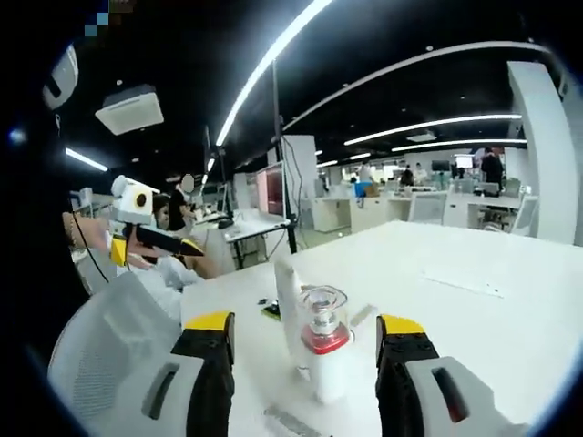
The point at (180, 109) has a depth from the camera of 229 centimeters.
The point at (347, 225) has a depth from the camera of 405 centimeters.
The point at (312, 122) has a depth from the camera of 427 centimeters.
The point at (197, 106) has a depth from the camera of 240 centimeters.
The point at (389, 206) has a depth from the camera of 248 centimeters.
